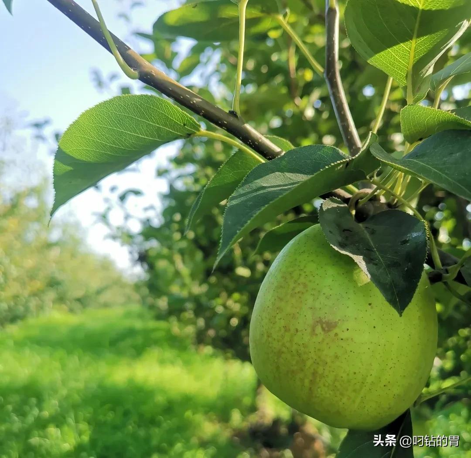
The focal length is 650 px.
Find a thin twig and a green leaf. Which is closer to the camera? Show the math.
Thin twig: at (300, 45), depth ≈ 35.9 cm
Green leaf: at (289, 186), depth ≈ 23.2 cm
Comparison: 23.2 < 35.9
Answer: green leaf
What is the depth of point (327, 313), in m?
0.267
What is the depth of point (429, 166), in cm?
22.9
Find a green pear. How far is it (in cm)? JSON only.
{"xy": [339, 337], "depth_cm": 26.6}
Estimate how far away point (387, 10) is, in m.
0.275
